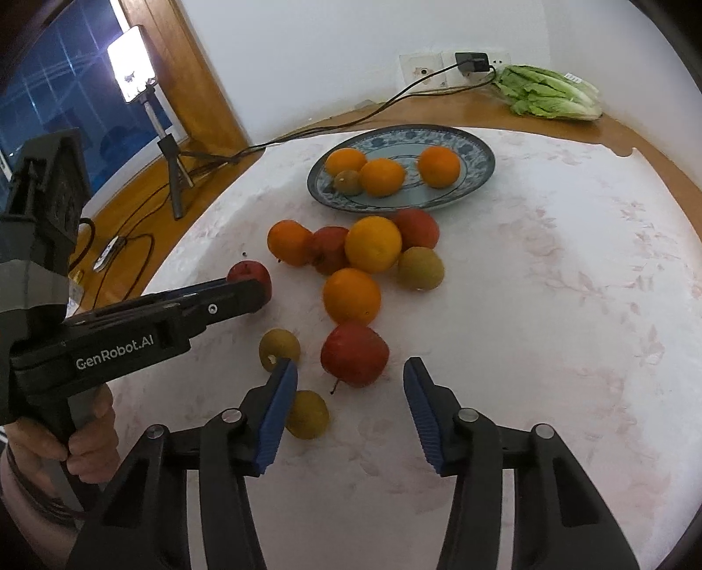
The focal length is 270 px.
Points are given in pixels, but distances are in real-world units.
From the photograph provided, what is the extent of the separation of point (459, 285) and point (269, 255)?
148mm

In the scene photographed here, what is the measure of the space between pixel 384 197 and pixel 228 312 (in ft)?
0.50

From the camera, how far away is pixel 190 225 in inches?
12.91

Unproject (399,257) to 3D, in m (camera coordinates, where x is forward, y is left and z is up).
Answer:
(0.148, -0.025, 0.021)

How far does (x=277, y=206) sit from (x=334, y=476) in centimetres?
24.4

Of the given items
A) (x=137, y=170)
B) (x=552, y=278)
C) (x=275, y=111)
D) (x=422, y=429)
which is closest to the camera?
(x=422, y=429)

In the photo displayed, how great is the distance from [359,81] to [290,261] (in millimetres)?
438

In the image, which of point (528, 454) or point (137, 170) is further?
point (137, 170)

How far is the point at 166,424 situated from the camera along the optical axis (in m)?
0.14

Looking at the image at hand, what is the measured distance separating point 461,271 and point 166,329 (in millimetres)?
158

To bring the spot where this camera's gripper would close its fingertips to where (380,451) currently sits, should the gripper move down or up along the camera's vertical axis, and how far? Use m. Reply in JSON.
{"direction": "down", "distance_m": 0.038}

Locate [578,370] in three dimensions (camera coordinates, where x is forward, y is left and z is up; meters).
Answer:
(0.101, -0.117, -0.040)

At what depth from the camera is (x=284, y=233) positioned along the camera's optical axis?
0.18 metres

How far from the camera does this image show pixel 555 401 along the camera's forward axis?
9.8cm

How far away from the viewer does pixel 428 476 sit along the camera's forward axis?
0.10 m

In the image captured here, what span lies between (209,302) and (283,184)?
0.703 feet

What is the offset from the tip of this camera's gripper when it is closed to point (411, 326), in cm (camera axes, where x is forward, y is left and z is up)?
(1.6, -3.0, 1.9)

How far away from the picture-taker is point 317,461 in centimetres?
11.4

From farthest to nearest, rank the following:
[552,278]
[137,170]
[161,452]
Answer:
1. [137,170]
2. [552,278]
3. [161,452]

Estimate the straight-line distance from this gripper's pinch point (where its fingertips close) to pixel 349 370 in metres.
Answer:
0.01

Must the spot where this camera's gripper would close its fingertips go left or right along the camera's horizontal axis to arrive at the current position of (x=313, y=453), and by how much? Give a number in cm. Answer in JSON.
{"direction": "left", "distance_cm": 2.1}

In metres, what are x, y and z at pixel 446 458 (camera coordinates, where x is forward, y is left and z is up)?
(0.061, -0.026, -0.045)

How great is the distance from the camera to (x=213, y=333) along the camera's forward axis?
0.592ft

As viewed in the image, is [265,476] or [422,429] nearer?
[422,429]

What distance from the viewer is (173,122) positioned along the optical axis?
0.40m

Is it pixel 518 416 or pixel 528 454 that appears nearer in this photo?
pixel 528 454

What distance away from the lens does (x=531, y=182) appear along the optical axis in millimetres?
188
